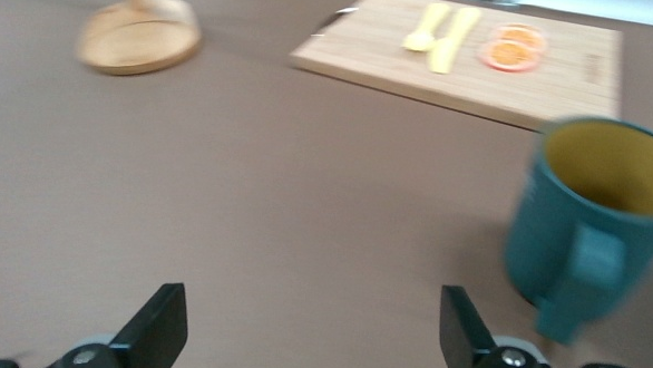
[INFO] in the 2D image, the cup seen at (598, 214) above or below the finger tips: above
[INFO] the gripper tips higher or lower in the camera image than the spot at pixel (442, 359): higher
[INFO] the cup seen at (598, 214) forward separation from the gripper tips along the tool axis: 44 mm
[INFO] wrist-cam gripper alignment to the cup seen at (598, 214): 134 mm right, 26 mm up
